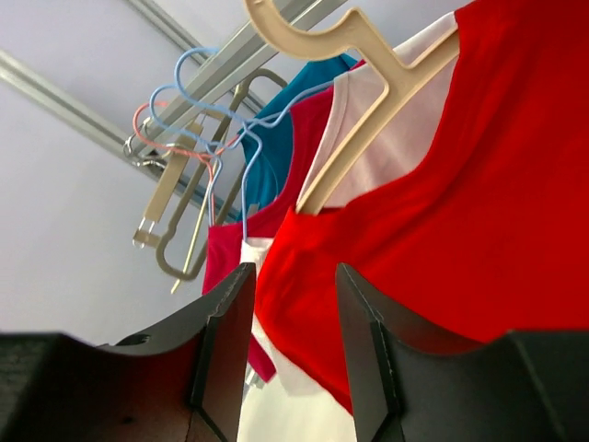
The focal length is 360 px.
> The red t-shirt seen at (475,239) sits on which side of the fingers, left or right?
right
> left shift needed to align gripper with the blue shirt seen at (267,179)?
yes
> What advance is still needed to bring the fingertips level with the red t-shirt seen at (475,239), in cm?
approx. 9.8 cm
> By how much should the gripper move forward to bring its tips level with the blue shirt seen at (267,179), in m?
approx. 0.304 m
